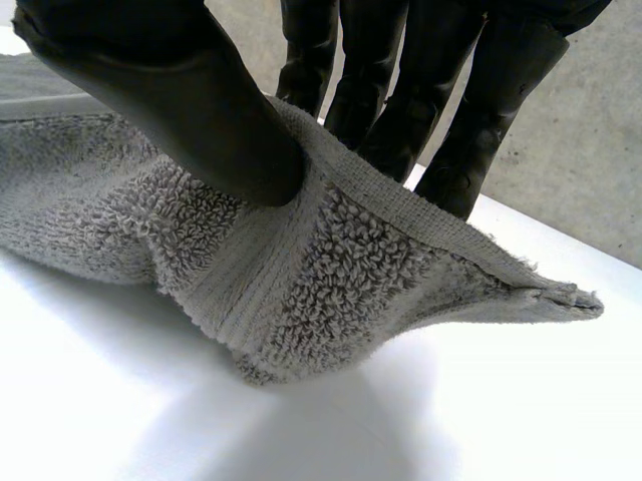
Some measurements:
1. What's the range from the camera to point column 610, row 288? Roughly is fine.
0.47 m
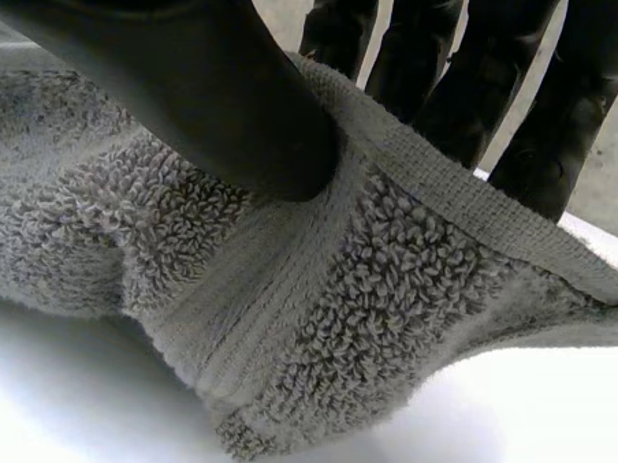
2. What's the range from the camera to point column 445, row 443? Roughly is fine.
0.27 m
